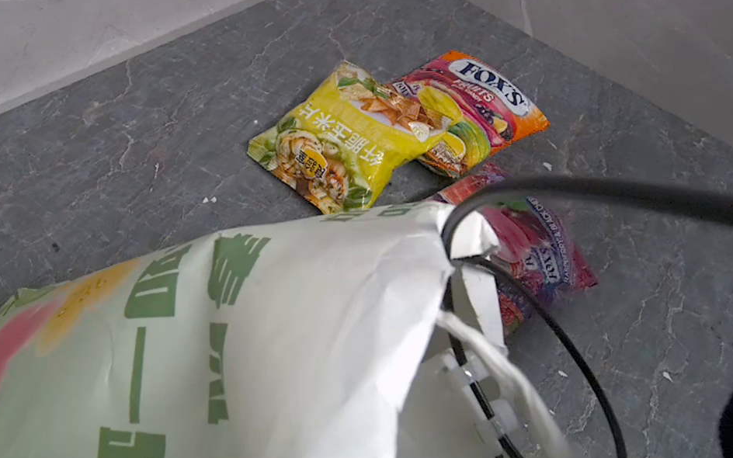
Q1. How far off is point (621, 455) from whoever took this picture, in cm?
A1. around 37.0 centimeters

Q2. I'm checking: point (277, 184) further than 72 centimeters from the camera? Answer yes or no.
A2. no

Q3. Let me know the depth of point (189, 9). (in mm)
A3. around 602 millimeters

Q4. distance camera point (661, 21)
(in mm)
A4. around 678 millimeters

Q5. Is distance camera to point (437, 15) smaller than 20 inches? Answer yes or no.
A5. no

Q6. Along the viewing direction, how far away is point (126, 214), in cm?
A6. around 41.4 centimeters

